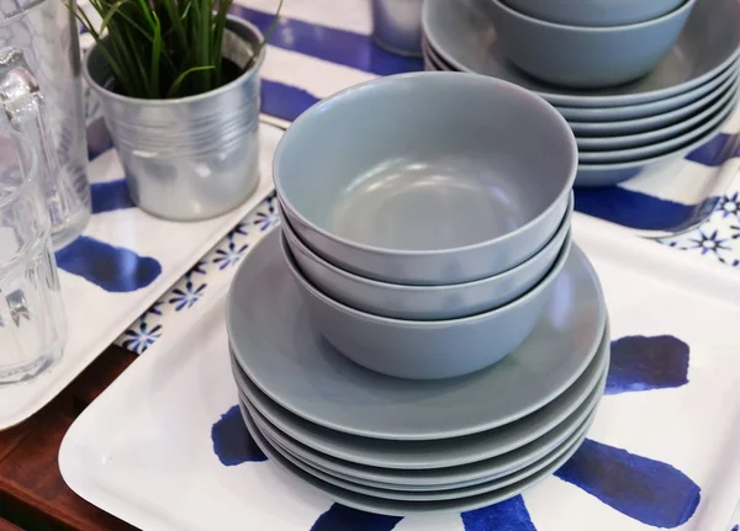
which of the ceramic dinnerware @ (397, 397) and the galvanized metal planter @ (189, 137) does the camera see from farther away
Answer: The galvanized metal planter.
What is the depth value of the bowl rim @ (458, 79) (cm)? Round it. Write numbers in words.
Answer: Seventy-five centimetres.
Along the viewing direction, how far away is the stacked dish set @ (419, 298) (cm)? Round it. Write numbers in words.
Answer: Sixty-three centimetres.
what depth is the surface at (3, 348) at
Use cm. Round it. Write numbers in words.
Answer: Seventy-six centimetres.
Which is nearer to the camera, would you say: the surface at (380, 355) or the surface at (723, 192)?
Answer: The surface at (380, 355).
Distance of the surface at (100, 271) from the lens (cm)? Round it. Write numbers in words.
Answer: Eighty-three centimetres.
